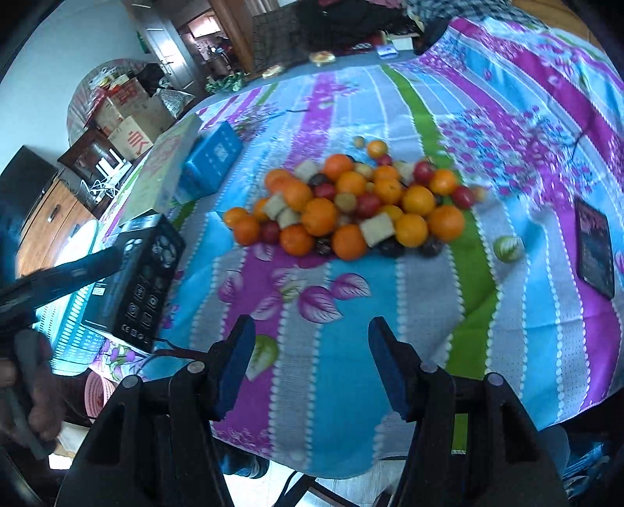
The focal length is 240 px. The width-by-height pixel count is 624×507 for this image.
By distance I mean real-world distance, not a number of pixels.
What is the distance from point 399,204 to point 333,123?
30.6cm

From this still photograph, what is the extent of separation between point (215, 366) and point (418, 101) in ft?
1.96

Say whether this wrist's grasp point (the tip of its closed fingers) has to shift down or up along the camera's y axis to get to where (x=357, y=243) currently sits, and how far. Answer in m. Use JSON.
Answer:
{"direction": "up", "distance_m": 0.053}

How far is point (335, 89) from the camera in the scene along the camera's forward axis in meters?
0.58

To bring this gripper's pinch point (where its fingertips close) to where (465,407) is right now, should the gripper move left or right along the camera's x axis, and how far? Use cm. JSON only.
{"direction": "right", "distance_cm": 5.2}

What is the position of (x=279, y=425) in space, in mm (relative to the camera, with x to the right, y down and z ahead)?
(-31, 159, 188)

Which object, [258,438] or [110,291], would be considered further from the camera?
[110,291]

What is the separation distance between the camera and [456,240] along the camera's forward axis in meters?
0.23

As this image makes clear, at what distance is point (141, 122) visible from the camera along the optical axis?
117.2cm

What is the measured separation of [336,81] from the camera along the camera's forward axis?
62.6 cm

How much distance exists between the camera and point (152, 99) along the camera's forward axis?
125.1cm

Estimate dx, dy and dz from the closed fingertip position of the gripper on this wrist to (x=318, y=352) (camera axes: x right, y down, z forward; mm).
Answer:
(5, 50, 82)

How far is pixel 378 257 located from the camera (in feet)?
0.83

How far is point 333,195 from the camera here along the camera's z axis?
26.1cm

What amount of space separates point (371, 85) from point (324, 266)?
0.60m

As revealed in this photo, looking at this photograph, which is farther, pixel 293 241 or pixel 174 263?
pixel 174 263

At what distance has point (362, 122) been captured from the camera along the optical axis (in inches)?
16.67

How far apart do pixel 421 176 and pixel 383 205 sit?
0.07 m

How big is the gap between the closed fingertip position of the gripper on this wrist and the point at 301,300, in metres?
0.12

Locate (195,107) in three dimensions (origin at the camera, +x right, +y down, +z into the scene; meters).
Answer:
(-0.665, -0.869, 1.048)

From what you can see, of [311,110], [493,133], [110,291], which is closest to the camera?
[110,291]

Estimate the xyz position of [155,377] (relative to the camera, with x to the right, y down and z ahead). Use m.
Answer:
(-0.190, 0.144, 0.220)

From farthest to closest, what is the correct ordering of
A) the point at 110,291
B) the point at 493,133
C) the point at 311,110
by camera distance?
the point at 311,110 → the point at 493,133 → the point at 110,291

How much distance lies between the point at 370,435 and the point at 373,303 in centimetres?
12.4

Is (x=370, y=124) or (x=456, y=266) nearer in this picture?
(x=456, y=266)

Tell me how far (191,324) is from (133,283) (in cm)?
9.2

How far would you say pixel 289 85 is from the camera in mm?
719
